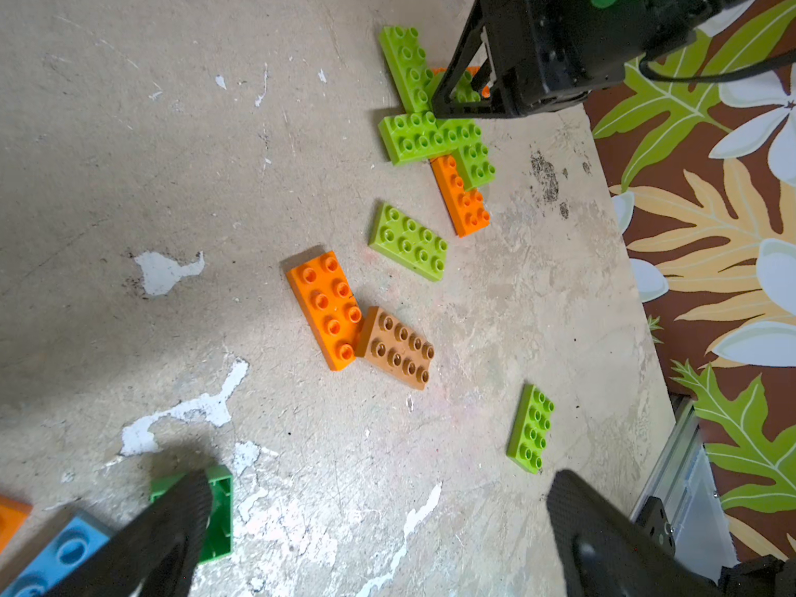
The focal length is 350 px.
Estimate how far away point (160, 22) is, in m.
0.191
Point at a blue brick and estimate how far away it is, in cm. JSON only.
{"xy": [51, 555], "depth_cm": 13.2}
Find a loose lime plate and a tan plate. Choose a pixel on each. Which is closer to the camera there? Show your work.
Loose lime plate: pixel (408, 242), depth ≈ 25.1 cm
Tan plate: pixel (398, 345), depth ≈ 22.6 cm
Comparison: 22.6 < 25.1
Closer: tan plate
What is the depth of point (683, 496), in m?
0.476
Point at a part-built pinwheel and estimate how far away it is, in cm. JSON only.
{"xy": [429, 133], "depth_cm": 27.0}
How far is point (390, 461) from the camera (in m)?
0.232
